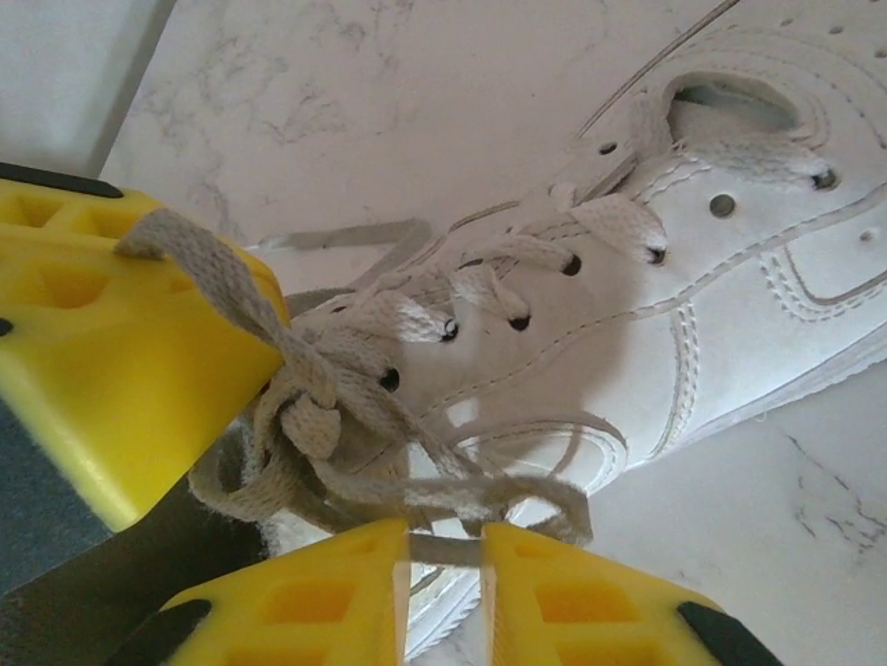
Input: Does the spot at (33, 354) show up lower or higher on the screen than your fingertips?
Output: Higher
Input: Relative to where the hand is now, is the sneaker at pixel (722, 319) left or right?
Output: Right
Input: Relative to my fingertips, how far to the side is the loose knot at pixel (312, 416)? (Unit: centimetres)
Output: 2.1 cm left
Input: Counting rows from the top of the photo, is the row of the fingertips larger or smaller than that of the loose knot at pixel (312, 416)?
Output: Larger
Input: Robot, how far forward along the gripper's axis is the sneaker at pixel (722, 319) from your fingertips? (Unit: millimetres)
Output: Roughly 19 mm
